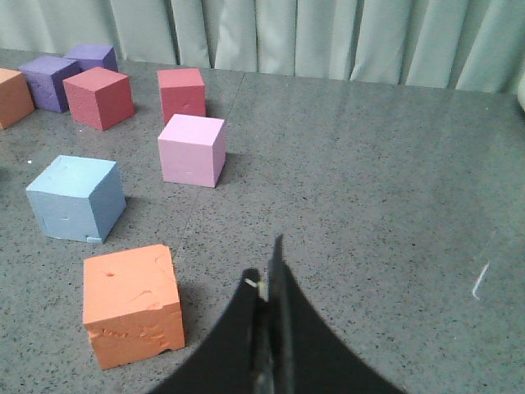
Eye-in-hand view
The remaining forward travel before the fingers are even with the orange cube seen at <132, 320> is 5 in.
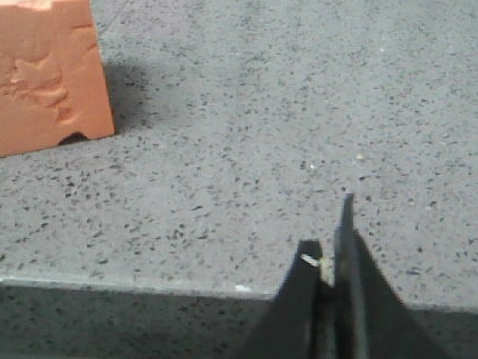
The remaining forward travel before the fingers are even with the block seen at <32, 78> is 4 in.
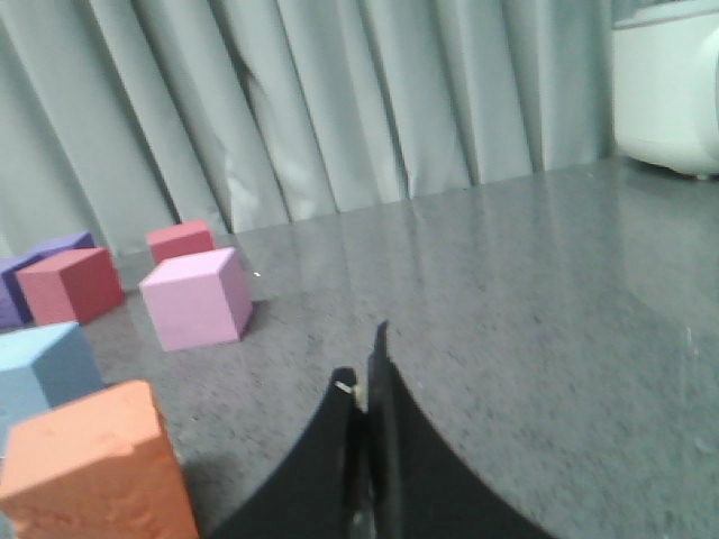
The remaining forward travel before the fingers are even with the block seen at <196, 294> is 12 in.
